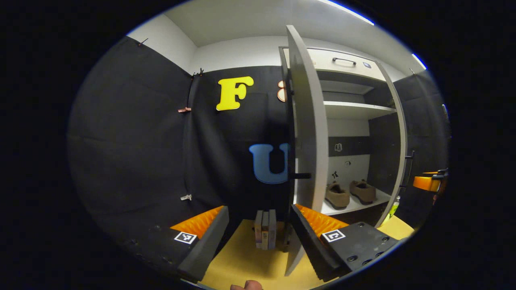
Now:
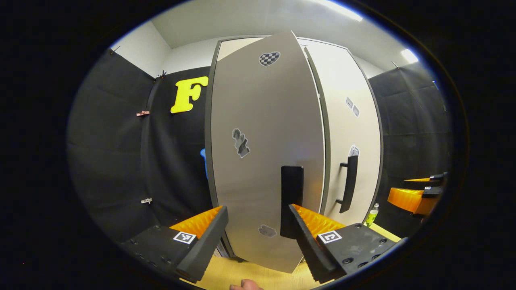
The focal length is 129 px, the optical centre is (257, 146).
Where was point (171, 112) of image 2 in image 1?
[216, 109]
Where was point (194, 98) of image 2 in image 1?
[240, 97]
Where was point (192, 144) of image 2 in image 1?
[240, 141]
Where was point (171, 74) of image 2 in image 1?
[209, 72]
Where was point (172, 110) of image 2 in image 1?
[218, 108]
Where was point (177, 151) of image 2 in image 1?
[224, 148]
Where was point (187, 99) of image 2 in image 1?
[233, 97]
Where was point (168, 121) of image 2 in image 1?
[214, 118]
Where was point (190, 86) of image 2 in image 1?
[234, 85]
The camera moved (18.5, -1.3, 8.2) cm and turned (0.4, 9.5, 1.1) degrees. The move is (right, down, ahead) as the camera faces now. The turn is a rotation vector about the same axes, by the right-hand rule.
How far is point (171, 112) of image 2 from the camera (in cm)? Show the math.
In image 1: (216, 109)
Lens distortion: too large to triangulate
Depth by eye ≈ 81.2 cm
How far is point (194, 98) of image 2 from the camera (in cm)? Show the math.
In image 1: (240, 97)
Lens distortion: too large to triangulate
Depth by eye ≈ 85.3 cm
